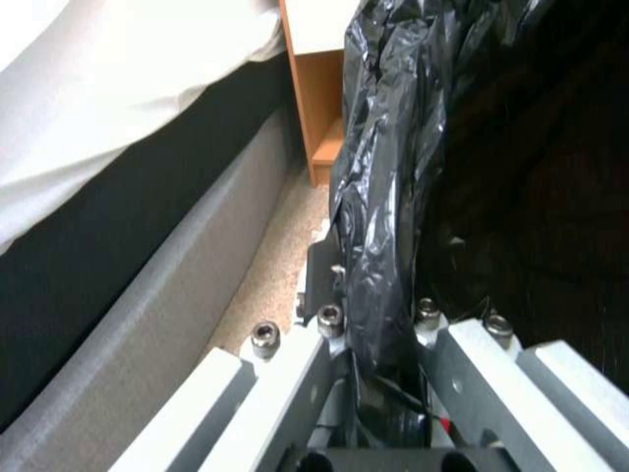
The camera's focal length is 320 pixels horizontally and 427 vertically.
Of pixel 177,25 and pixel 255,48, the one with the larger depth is pixel 255,48.
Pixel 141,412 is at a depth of 47 centimeters.
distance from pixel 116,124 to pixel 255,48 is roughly 30 centimeters
